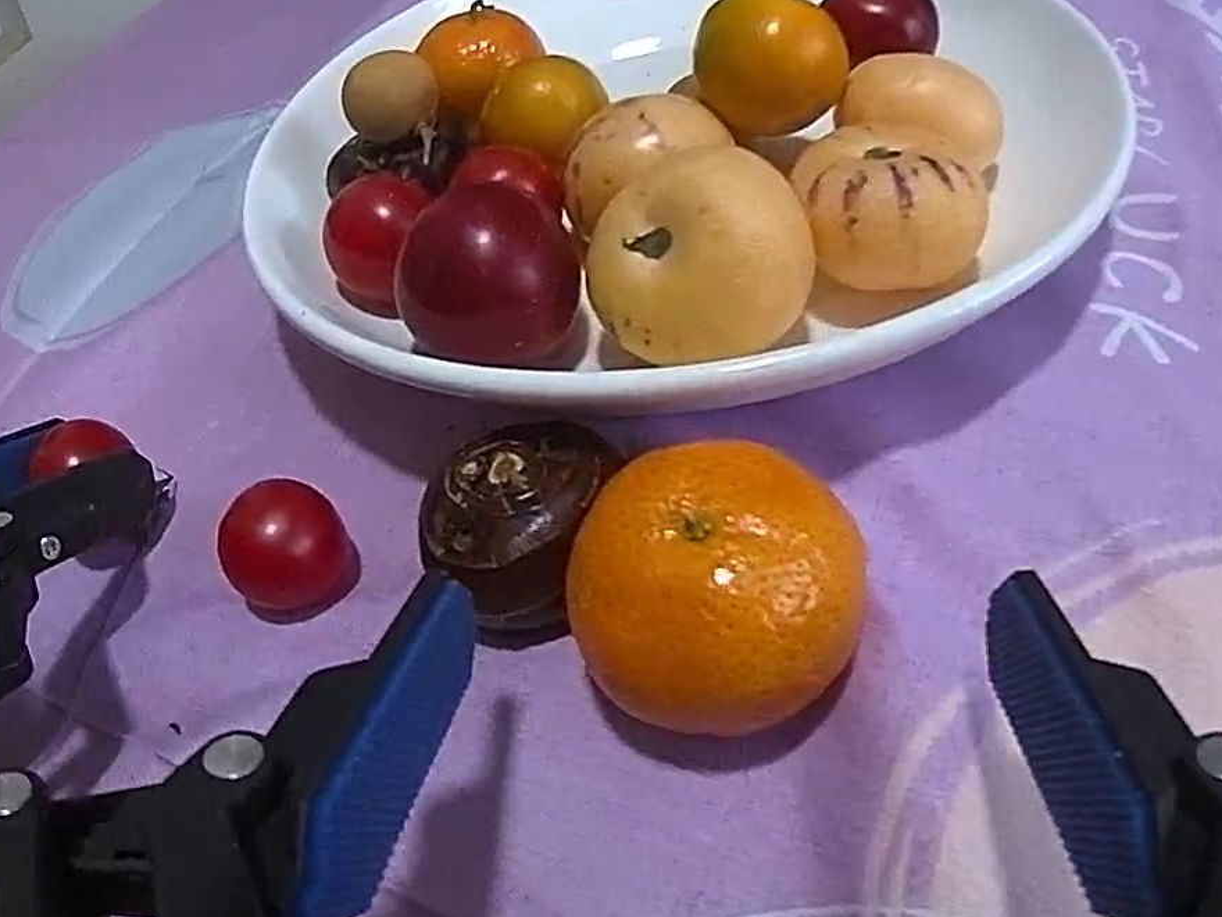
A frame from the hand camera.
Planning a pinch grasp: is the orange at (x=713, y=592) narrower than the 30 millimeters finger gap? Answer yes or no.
No
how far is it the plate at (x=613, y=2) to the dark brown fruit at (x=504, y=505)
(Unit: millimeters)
236 millimeters
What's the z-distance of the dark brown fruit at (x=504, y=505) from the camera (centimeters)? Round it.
15 centimeters
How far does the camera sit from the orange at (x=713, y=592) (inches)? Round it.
5 inches
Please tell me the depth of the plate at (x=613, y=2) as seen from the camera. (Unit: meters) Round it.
0.31 meters
